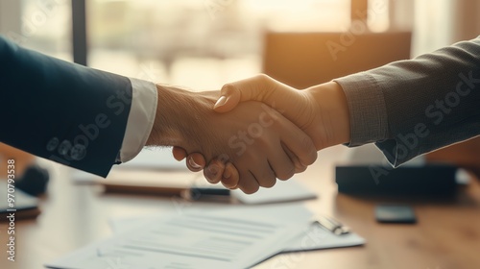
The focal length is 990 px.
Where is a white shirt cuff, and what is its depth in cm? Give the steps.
Pixel: (139, 118)
Endpoints: (128, 160), (147, 82)
Size in pixels = √((147 - 128)² + (160 - 82)²) = 80 px
True size ≈ 8.5 cm
Distance from the camera = focal length × true size / size in pixels = 990 × 8.5 / 80 = 105.2 cm
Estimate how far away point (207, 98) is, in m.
1.136
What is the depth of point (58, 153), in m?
1.003
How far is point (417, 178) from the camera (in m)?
1.186
